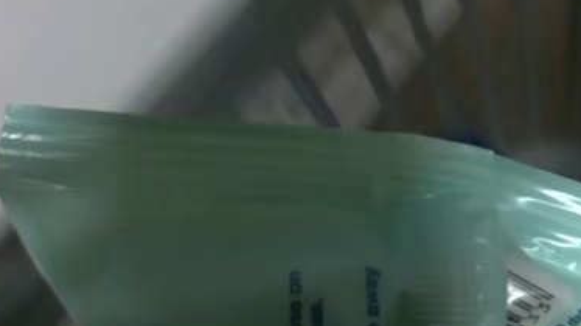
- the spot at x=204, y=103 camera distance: 7.9 inches
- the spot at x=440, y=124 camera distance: 11.5 inches
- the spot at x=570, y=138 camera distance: 13.2 inches
